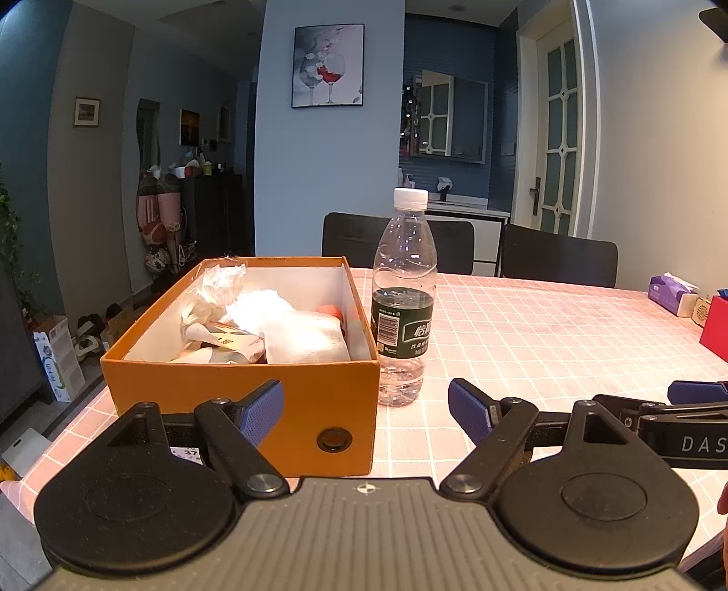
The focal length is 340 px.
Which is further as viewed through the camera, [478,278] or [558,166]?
[558,166]

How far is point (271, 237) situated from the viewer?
211.9cm

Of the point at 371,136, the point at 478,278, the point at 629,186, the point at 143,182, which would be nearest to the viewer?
the point at 478,278

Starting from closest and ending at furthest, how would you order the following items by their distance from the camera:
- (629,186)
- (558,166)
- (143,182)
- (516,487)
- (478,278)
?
(516,487) < (478,278) < (629,186) < (558,166) < (143,182)

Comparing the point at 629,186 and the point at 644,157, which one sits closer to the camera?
the point at 644,157

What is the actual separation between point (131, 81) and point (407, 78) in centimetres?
223.1

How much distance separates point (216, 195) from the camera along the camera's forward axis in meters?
3.049

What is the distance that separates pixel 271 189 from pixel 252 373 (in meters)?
2.049

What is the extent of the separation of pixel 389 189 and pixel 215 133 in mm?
2782

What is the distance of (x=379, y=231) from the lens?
34.90 inches

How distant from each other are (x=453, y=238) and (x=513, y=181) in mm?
1522

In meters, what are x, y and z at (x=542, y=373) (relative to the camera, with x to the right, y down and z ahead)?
(0.236, 0.096, 0.426)

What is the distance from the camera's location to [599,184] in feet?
3.801

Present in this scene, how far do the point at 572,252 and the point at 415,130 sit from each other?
1.898 m

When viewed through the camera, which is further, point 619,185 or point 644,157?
point 619,185

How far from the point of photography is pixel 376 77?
1.746m

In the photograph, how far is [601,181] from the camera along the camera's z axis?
1142 mm

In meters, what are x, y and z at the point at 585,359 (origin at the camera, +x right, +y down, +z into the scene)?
(0.338, 0.089, 0.461)

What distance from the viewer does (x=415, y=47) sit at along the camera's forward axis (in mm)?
2104

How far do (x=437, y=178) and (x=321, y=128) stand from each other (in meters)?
1.054

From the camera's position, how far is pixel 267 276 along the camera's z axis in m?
0.469

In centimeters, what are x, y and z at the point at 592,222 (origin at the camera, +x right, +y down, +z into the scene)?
(95.9, -35.7, 123.3)

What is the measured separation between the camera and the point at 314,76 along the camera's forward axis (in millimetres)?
1729
